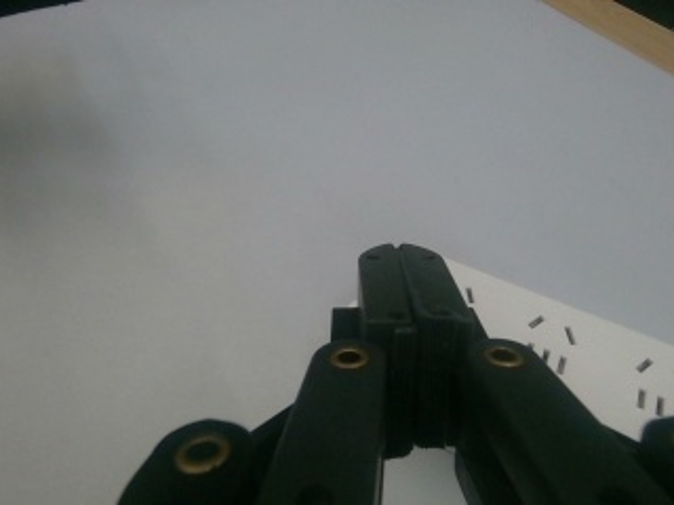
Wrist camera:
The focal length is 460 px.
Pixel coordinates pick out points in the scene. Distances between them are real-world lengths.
Question: Judging from the image, how far is point [468, 287] from point [232, 402]?
Answer: about 0.11 m

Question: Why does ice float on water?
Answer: Ice floats because it is less dense than liquid water.

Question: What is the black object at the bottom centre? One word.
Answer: Gripper

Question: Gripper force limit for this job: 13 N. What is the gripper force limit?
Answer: The gripper force limit is 13 N.

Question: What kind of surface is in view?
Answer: It is a plain, pale grey or white flat surface.

Question: Could you check if the point at [643, 365] is closer to the camera than 0.088 m?
Answer: no

Question: Estimate the true distance between point [154, 179] and point [443, 70].
Answer: about 0.23 m

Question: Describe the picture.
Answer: A black robotic gripper with closed fingers is over a pale surface, with a white sheet or board bearing small dark marks at the lower right.

